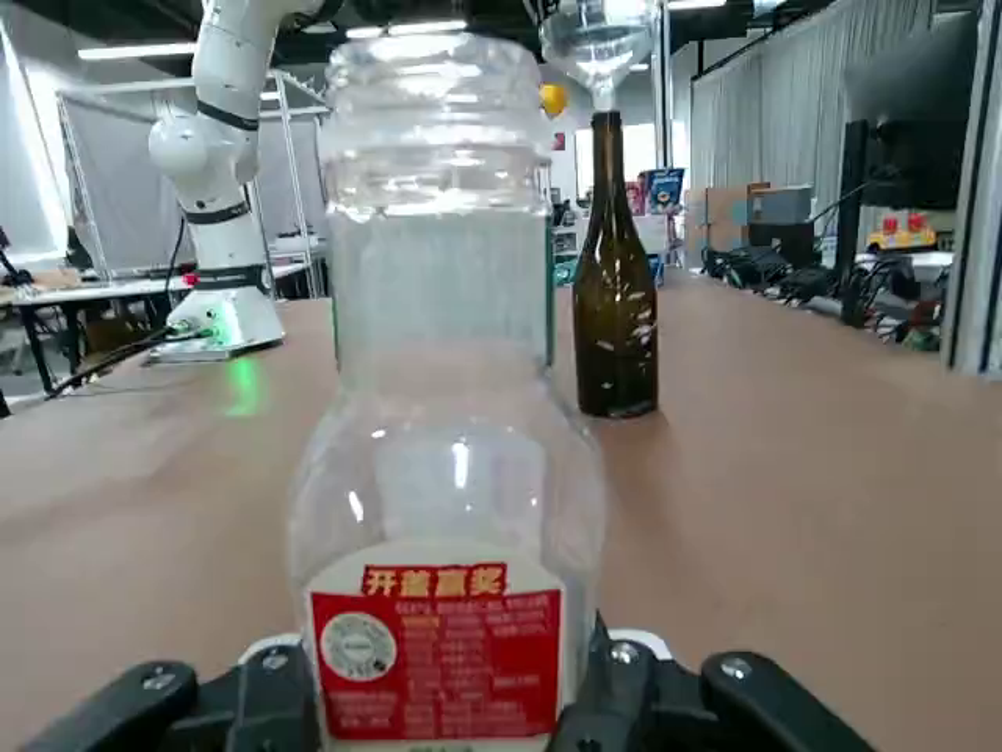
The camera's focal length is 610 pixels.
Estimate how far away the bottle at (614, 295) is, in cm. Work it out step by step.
Physical size ≈ 29.3 cm
Edge pixels: (611, 111), (617, 417)
Apparent size = √((617 - 611)² + (417 - 111)²) = 306 px
Depth = focal length × physical size / apparent size = 610 × 29.3 / 306 = 58.4 cm
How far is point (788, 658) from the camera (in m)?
0.288
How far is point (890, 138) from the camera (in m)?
1.224
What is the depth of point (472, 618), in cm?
9.3
